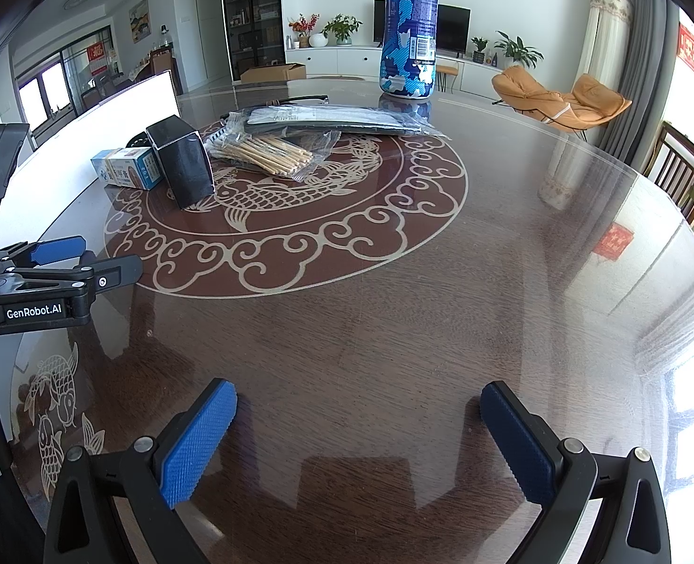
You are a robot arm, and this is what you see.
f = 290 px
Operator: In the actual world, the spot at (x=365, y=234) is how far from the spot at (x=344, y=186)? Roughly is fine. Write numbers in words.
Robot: Sixty-one millimetres.
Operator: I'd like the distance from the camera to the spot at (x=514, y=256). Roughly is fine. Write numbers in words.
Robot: One hundred seventy-one millimetres.
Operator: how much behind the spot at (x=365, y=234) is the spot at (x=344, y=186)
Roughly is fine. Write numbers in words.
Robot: Thirty-eight millimetres.
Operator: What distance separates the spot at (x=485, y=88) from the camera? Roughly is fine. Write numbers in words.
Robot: Two thousand two hundred sixty-six millimetres.
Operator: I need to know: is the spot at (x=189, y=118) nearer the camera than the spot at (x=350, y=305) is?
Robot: No.
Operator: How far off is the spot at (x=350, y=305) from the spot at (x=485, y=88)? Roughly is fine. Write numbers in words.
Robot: Three thousand two hundred sixty-eight millimetres.
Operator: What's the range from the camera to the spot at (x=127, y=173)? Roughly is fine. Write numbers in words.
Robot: Two hundred forty millimetres.
